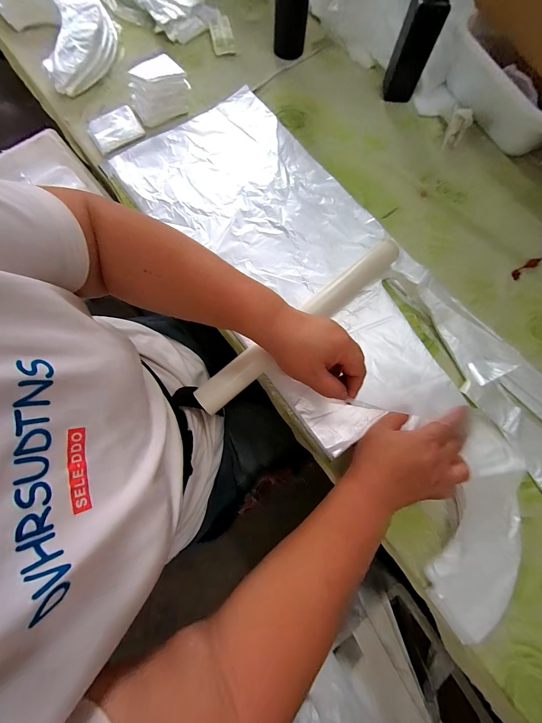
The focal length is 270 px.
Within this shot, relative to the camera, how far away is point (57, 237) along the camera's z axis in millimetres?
216

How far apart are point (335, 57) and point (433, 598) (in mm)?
943

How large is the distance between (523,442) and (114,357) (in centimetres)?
52.2

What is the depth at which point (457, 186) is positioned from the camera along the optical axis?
0.492 meters

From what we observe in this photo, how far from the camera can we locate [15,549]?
156mm

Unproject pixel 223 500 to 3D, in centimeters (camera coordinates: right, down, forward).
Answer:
(-7.8, 22.4, 43.6)

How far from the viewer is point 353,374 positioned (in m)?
0.299

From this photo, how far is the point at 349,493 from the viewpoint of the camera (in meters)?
0.283

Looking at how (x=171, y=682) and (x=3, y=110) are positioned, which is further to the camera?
(x=3, y=110)

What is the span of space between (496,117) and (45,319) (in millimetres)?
714

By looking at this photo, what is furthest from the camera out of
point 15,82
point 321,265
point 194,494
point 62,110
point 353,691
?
point 15,82

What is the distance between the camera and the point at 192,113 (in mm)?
510

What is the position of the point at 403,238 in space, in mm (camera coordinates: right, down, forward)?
(235, -217, 476)

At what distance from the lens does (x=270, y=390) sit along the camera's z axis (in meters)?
0.390

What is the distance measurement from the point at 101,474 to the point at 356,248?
44.8 centimetres

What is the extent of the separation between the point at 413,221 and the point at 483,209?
130 mm

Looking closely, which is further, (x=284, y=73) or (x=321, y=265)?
(x=284, y=73)

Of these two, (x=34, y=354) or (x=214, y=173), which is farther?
(x=214, y=173)

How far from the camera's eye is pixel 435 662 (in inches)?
23.94

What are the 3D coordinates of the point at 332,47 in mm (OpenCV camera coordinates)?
(127, -649, 558)

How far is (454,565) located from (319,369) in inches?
11.68

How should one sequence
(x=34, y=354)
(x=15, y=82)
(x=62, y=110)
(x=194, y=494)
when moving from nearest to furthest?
(x=34, y=354)
(x=194, y=494)
(x=62, y=110)
(x=15, y=82)

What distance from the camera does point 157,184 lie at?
46.8cm
